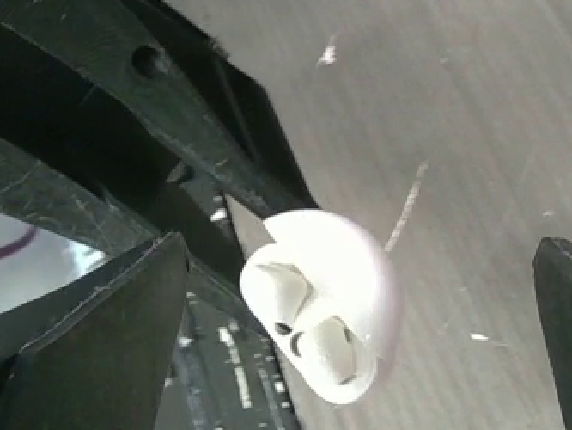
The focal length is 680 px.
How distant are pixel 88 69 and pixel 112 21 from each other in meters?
0.013

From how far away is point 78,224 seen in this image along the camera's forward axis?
18.7 centimetres

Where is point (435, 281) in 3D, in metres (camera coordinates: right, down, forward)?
(0.079, 0.035, 0.354)

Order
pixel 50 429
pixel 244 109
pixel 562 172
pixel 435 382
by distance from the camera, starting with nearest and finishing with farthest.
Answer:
pixel 50 429 < pixel 244 109 < pixel 562 172 < pixel 435 382

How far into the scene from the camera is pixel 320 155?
40.3cm

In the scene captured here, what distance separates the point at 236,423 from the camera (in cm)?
40.8

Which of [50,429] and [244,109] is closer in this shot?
[50,429]

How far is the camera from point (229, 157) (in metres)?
0.183

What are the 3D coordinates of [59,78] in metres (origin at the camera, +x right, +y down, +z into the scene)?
(-0.062, -0.038, 0.191)

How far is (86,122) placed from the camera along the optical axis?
0.204 m

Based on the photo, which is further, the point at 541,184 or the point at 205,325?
the point at 205,325

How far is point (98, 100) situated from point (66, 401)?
0.121 metres

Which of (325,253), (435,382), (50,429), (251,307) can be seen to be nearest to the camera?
(50,429)

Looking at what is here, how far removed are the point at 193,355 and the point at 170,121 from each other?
27.6 cm

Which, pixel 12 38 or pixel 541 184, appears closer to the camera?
pixel 12 38

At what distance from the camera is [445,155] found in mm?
359

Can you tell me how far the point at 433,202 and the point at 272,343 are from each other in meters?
0.128

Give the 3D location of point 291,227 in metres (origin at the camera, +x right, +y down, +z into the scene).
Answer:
(0.002, 0.003, 0.173)

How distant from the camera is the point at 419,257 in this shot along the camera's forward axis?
360mm

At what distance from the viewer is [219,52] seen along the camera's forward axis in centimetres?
21.3

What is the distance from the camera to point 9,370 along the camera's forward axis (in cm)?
8.5

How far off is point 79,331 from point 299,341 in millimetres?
86

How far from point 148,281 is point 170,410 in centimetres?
32.3
